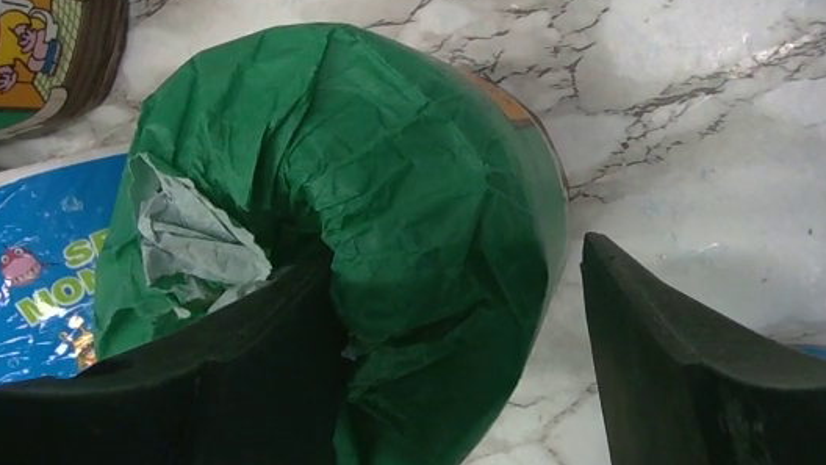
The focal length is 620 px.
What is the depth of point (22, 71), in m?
0.224
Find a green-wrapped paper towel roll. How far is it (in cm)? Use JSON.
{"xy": [298, 138], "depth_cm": 12.0}
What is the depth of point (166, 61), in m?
0.263
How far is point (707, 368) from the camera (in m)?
0.069
